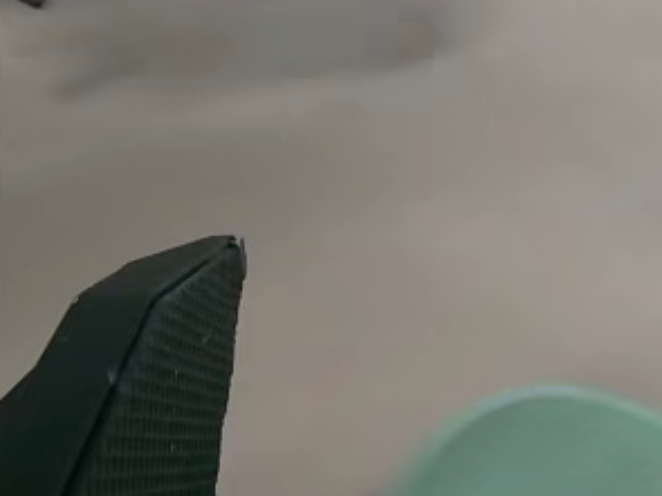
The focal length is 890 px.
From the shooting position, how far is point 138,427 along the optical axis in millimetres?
73

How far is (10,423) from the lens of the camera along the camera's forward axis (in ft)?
0.223

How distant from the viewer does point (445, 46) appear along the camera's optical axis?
0.429m

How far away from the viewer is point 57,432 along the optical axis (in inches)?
2.61

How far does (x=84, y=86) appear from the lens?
368 millimetres

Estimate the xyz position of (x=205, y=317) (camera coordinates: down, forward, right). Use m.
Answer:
(0.007, 0.091, -0.012)

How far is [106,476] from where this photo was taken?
2.62 inches

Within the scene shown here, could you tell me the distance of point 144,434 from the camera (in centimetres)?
7.4

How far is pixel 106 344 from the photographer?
74mm

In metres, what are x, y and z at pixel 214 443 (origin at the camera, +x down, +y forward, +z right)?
(0.020, 0.094, -0.012)

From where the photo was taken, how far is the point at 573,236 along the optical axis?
1.138 feet
